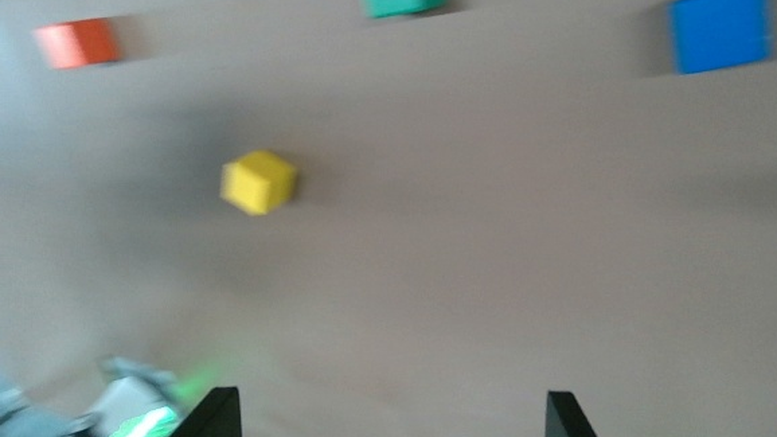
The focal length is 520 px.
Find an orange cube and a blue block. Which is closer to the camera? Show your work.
Orange cube: at (75, 43), depth ≈ 61.7 cm
Blue block: at (721, 30), depth ≈ 33.6 cm
Compare the depths: 33.6 < 61.7
Closer: blue block
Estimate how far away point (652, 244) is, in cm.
46.8
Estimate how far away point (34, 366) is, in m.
1.27
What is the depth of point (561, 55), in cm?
43.0
